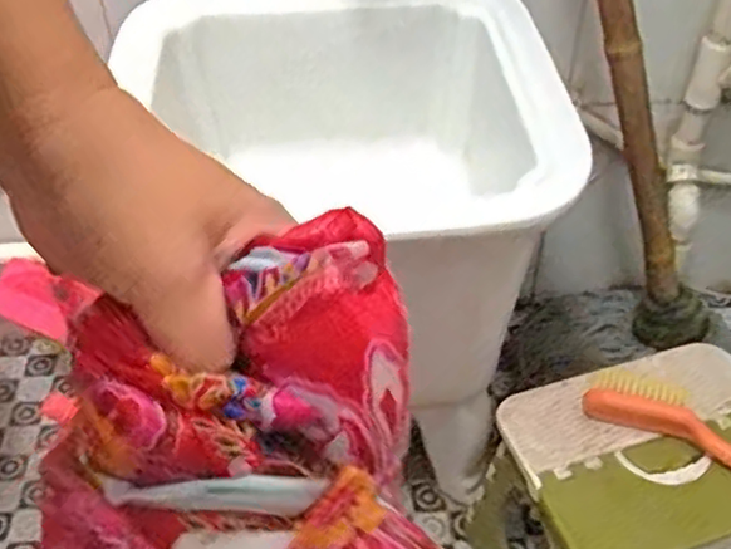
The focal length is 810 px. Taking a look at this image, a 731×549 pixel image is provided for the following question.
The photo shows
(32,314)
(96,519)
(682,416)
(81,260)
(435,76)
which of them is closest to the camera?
(96,519)

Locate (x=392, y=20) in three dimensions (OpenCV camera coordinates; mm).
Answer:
(25, -228, 748)

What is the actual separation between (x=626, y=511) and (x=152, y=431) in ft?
1.550

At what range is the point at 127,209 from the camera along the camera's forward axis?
23.1cm

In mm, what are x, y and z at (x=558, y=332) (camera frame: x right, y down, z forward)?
(224, 68, 930)

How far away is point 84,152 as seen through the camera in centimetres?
23.3

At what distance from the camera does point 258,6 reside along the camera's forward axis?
0.764 metres

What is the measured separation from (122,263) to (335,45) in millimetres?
574

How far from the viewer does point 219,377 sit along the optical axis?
23.3 centimetres

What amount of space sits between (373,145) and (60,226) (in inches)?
21.91

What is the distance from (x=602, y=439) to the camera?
656 millimetres

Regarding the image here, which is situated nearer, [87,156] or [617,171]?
[87,156]

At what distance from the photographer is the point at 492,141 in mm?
742

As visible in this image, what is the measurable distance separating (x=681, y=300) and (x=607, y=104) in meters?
0.229

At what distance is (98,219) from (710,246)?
3.007ft

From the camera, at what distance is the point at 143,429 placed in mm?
228

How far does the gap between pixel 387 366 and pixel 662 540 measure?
1.402 feet

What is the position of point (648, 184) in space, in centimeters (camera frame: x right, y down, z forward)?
(27.1, -8.6, 77.4)

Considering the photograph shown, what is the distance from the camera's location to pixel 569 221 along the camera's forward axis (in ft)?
3.201

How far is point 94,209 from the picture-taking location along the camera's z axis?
0.231 meters

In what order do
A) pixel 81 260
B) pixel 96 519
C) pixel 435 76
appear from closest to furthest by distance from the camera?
1. pixel 96 519
2. pixel 81 260
3. pixel 435 76

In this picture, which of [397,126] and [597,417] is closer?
[597,417]
